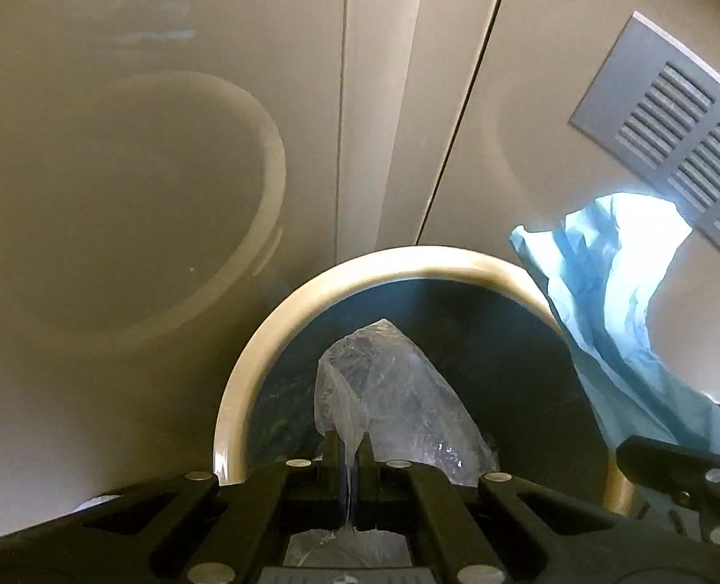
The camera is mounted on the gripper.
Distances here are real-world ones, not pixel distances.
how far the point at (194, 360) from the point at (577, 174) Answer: 27.1 cm.
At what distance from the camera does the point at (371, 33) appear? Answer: 21.6 cm.
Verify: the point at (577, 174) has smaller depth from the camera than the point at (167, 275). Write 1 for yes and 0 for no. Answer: 0
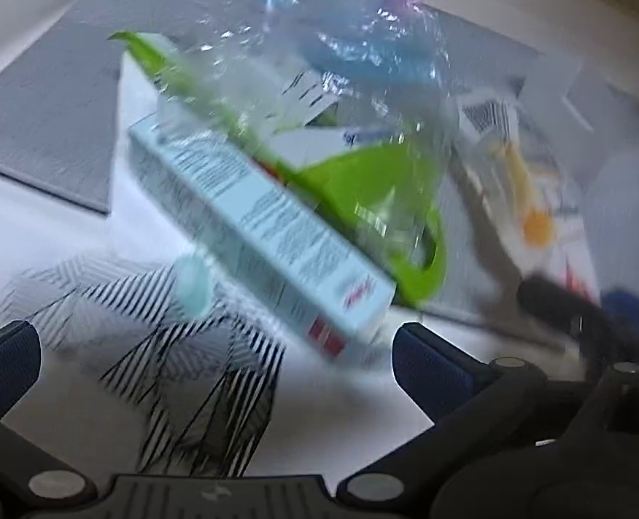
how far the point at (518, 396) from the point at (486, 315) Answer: 17.7 cm.
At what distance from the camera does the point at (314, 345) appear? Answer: 22.2 cm.
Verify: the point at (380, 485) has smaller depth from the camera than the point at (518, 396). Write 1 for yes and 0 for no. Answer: 1
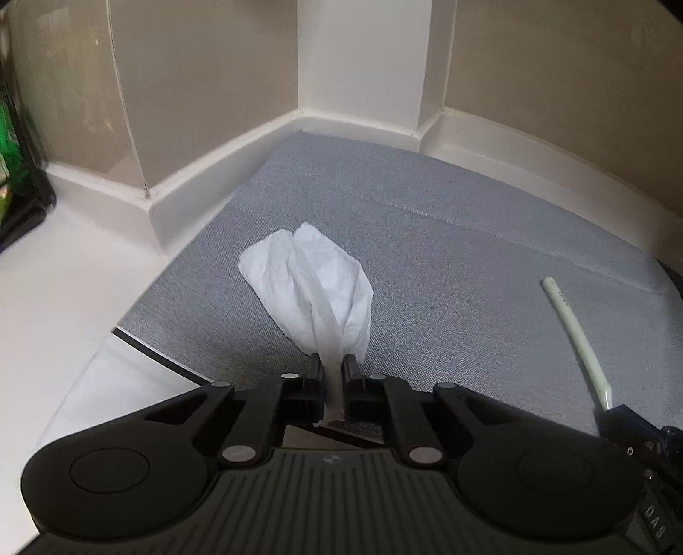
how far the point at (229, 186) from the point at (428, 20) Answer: 25.7 cm.
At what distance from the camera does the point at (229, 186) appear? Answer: 27.7 cm.
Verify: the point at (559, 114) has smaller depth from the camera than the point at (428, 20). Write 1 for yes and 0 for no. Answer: 0
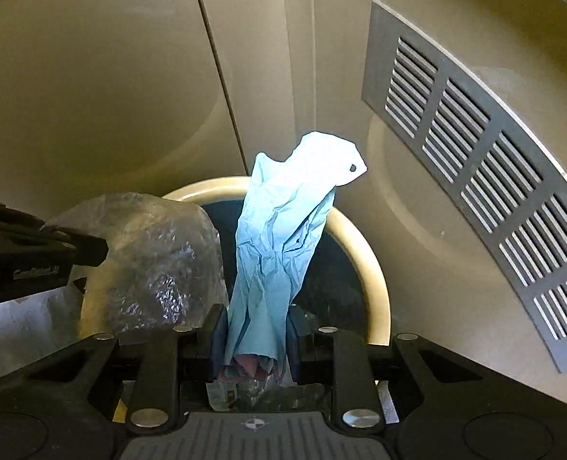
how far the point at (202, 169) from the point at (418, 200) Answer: 24.4 cm.
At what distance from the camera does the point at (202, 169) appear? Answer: 39.6 cm.
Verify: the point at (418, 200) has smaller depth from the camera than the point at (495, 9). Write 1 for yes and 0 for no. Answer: 0
